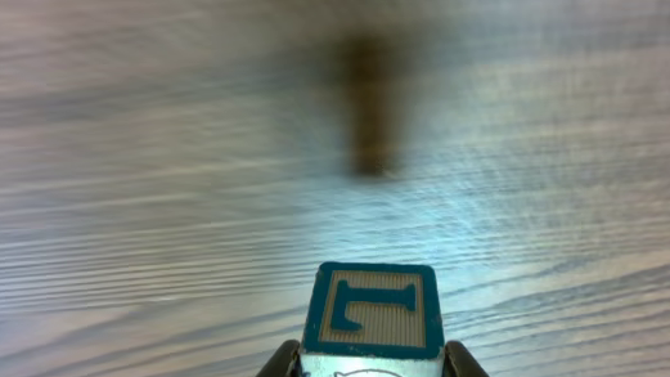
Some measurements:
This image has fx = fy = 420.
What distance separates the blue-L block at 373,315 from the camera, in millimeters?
I'd say 93 mm.
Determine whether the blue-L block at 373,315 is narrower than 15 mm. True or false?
false
